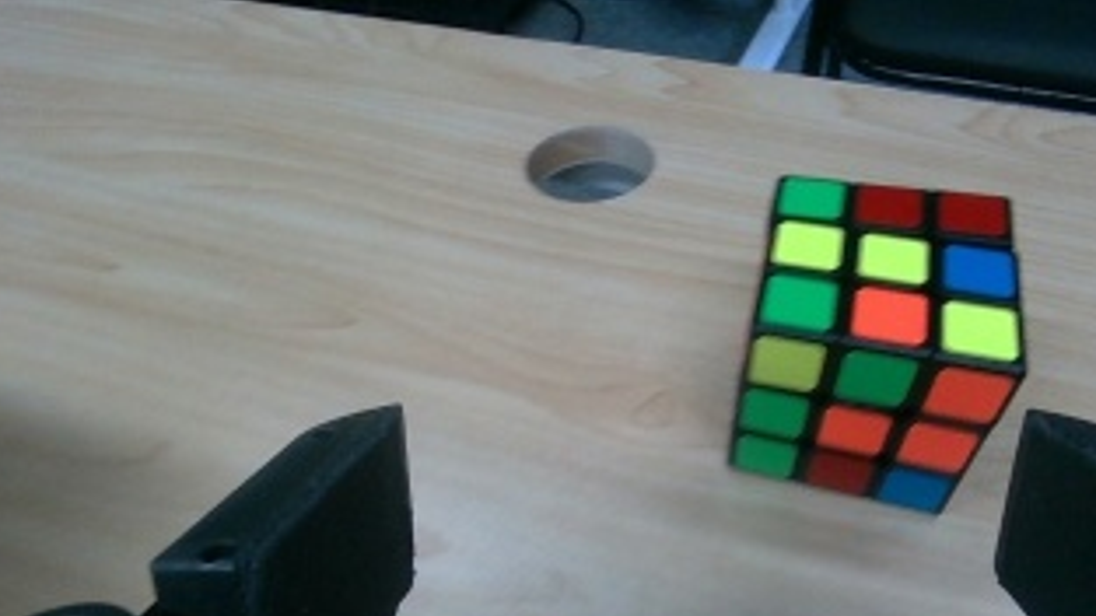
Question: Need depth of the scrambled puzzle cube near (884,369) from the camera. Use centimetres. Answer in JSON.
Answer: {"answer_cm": 15.6}

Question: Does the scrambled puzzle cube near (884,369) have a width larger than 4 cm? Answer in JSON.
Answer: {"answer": true}

